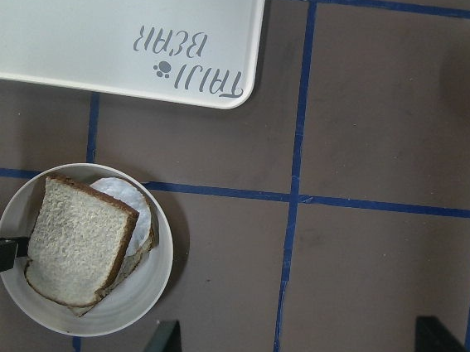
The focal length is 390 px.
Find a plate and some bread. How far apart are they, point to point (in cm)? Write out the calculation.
Plate: at (129, 301), depth ≈ 45.7 cm
Bread: at (81, 233), depth ≈ 42.0 cm
Gap across the image ≈ 9.4 cm
Depth gap = 45.7 − 42.0 = 3.7 cm
Total distance = √(gap across the image² + depth gap²) = √(9.4² + 3.7²) = 10.1 cm
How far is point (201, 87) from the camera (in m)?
0.454
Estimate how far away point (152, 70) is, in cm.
45.2
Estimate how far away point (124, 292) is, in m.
0.462
